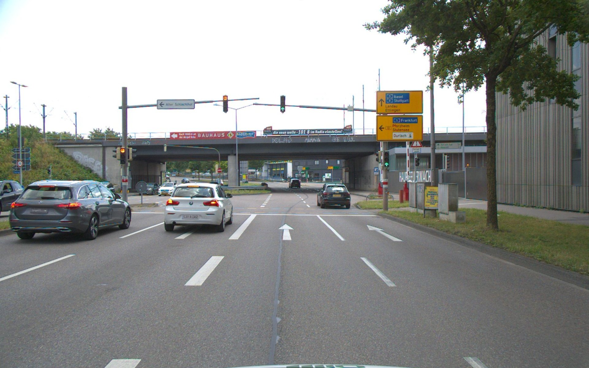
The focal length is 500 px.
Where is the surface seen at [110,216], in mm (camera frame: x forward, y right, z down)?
(13907, -5291, 952)

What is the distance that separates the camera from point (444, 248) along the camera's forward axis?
1186 centimetres

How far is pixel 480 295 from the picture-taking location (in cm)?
687

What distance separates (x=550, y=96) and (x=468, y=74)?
11.4ft

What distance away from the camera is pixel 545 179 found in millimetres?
24263

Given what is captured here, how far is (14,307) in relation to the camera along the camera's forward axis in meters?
5.92

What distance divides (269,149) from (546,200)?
48.1 meters

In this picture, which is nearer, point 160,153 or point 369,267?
point 369,267

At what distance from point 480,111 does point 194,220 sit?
8.94 m

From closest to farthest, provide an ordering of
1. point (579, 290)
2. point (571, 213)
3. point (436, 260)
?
point (579, 290), point (436, 260), point (571, 213)

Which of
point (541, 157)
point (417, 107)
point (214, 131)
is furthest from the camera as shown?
point (214, 131)

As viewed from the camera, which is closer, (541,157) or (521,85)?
(521,85)

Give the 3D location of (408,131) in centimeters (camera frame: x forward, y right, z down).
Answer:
(2664, 587, -256)

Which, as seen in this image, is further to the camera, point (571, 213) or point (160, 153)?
point (160, 153)

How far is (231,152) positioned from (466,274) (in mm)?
62671

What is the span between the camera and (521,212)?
22.1 m

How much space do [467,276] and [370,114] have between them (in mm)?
18996

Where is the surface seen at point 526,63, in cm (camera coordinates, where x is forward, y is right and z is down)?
(1582, 725, -356)

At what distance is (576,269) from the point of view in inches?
323

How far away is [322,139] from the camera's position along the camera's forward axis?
6649 centimetres

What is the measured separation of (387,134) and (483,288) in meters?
19.9

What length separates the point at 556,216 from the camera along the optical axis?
64.1 feet

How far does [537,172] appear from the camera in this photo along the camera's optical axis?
25.1m
